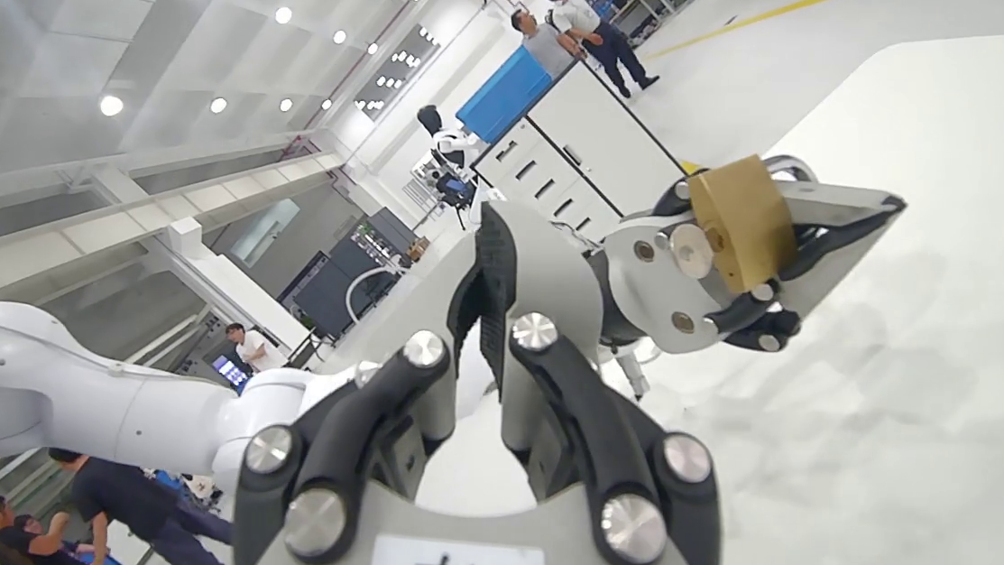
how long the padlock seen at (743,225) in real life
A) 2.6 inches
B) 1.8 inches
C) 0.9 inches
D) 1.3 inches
B
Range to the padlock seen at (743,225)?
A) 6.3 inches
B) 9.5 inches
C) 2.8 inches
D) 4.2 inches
A
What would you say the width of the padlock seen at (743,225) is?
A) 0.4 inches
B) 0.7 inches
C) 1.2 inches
C
